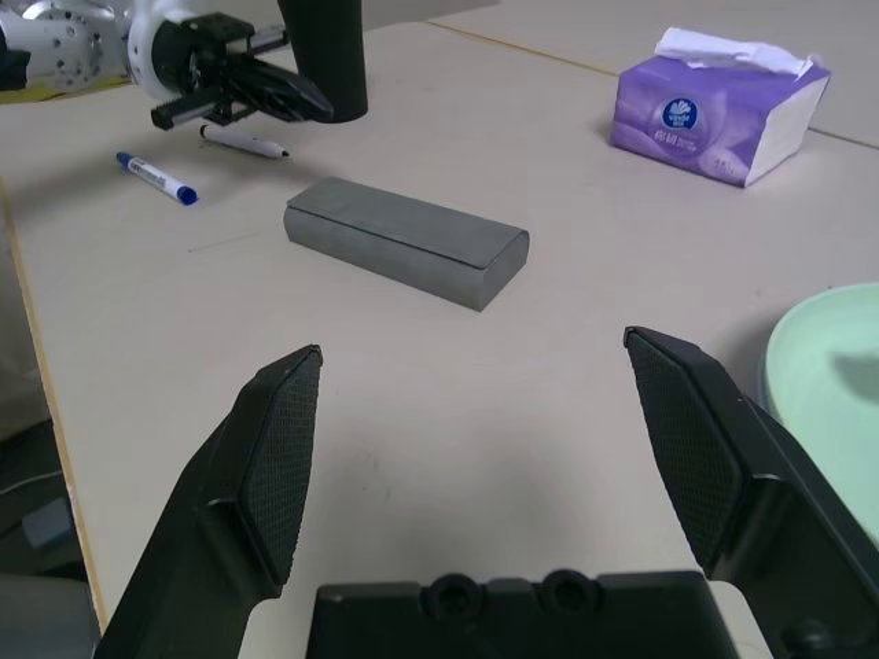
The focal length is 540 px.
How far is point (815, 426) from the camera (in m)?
0.23
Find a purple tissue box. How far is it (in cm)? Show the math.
Location: (724, 124)
Edge pixels: (614, 116), (806, 128)
Size in pixels = √((806 − 614)² + (128 − 116)²) = 192 px
Actual size ≈ 14.2 cm
Depth = focal length × actual size / size in pixels = 540 × 14.2 / 192 = 39.9 cm
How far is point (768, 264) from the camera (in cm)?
32.8
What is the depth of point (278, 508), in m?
0.09
